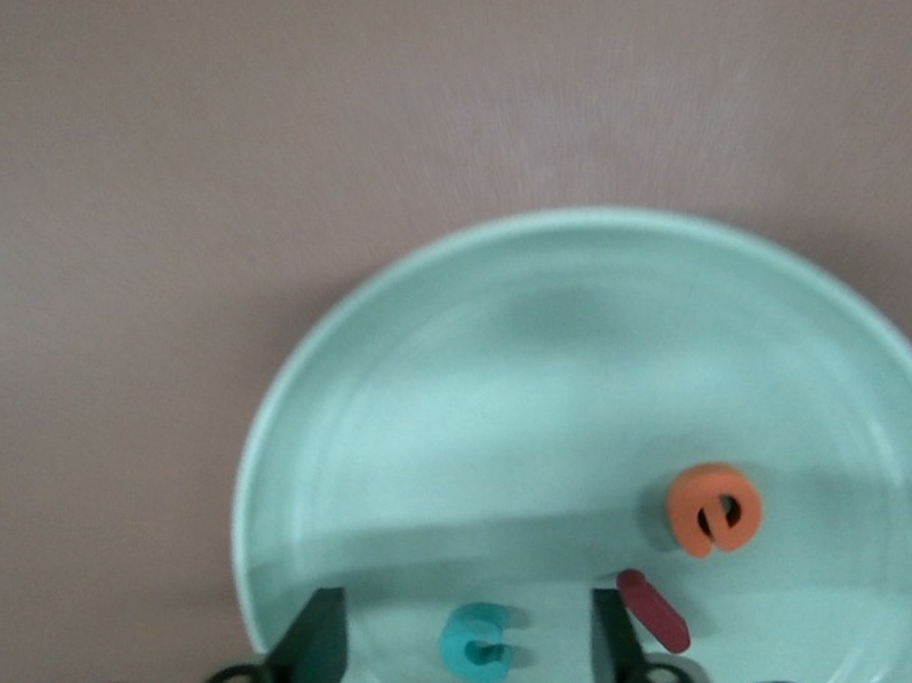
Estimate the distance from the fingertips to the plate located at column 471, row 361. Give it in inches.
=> 2.7 in
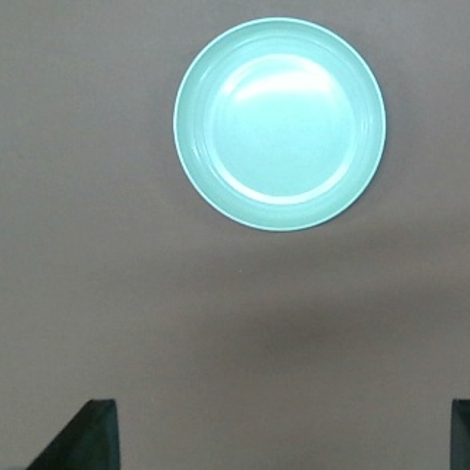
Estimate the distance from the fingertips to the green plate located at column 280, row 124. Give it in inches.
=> 15.9 in
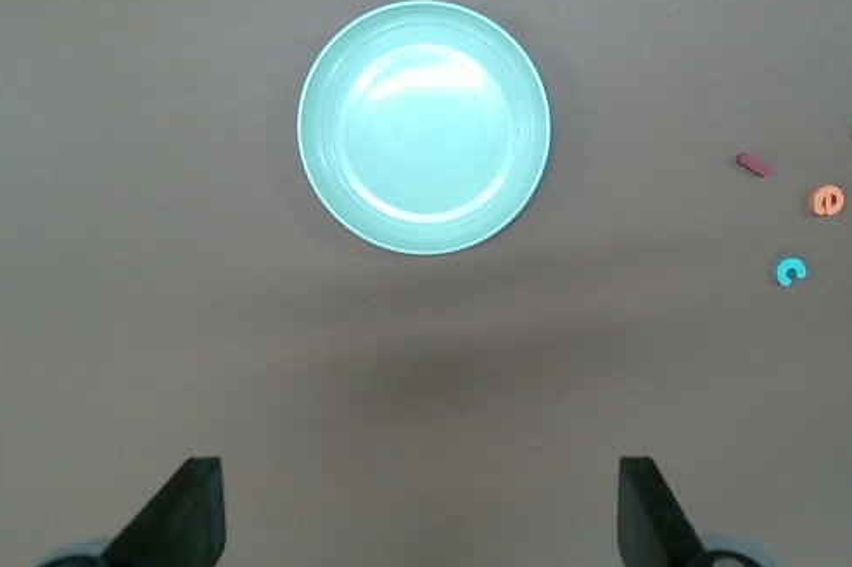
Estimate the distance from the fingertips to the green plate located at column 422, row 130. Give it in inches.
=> 15.8 in
